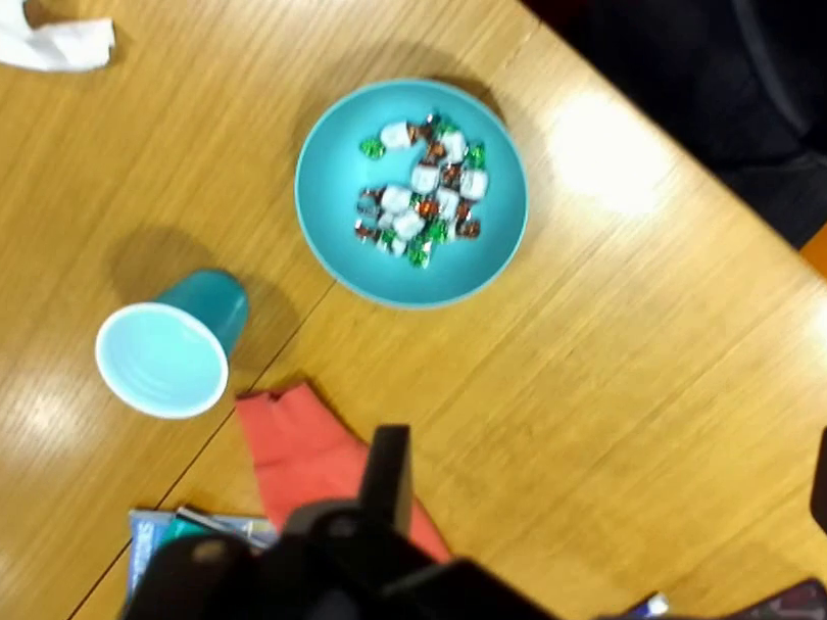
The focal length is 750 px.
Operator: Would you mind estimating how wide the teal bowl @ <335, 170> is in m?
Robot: 0.166 m, roughly.
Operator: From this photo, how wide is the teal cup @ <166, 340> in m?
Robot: Just about 0.119 m.
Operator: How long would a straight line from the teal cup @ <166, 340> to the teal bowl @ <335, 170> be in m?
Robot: It comes to 0.193 m.
